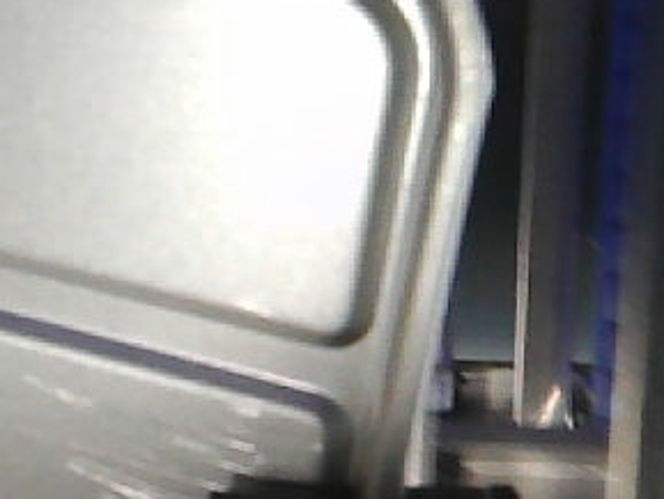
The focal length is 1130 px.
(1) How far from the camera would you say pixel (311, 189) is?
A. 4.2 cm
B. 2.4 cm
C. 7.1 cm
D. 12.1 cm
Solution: D. 12.1 cm
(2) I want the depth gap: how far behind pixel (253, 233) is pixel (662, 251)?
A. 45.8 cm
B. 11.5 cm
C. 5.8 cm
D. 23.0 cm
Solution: B. 11.5 cm
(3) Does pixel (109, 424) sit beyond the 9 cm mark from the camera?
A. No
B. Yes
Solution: B. Yes
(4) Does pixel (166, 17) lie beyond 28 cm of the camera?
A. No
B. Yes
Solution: A. No
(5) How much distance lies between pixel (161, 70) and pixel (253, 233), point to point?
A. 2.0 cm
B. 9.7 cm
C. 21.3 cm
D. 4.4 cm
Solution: A. 2.0 cm
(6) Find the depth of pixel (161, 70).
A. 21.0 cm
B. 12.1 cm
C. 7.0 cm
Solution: B. 12.1 cm
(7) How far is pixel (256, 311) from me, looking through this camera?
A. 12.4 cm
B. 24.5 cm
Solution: A. 12.4 cm
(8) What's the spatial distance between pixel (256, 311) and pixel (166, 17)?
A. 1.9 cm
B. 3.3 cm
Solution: B. 3.3 cm
